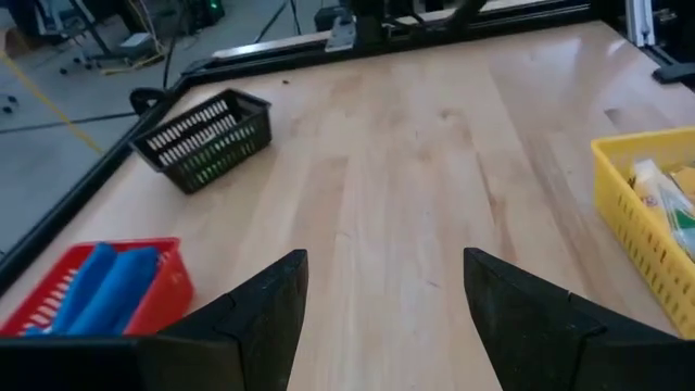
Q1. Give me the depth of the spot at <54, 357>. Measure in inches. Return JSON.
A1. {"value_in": 1.4}

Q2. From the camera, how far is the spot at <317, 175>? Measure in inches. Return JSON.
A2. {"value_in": 15.7}

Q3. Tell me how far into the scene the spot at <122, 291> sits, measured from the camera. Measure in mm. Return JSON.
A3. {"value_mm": 246}

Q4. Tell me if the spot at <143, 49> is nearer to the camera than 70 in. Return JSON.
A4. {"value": false}

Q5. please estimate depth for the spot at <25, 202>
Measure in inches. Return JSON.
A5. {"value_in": 88.1}

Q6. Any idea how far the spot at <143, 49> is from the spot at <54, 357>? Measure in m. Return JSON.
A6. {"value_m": 4.746}

